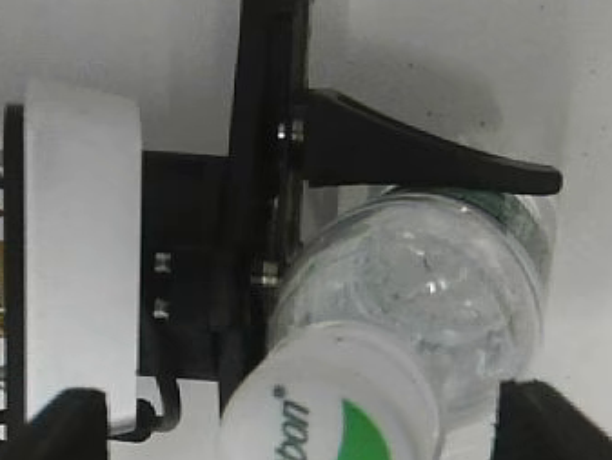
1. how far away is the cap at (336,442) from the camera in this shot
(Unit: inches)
Around 5.5 inches.
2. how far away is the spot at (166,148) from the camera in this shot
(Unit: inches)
Around 13.9 inches.
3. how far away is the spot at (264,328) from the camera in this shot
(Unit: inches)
Around 10.6 inches.
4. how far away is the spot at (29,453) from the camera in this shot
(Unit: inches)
Around 3.8 inches.
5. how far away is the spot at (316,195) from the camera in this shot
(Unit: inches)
Around 13.2 inches.
